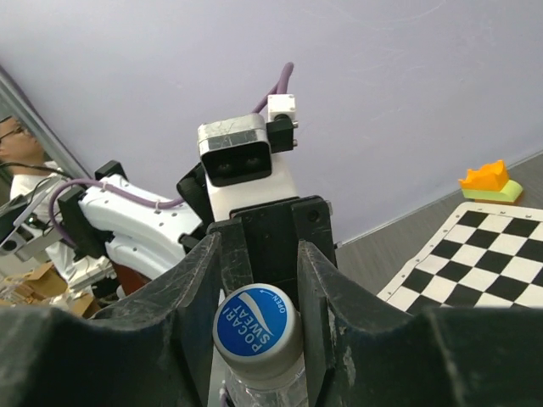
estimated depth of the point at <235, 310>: 4.7 in
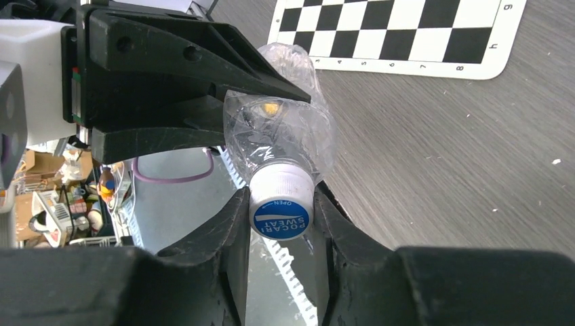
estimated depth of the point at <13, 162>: 4.8 in
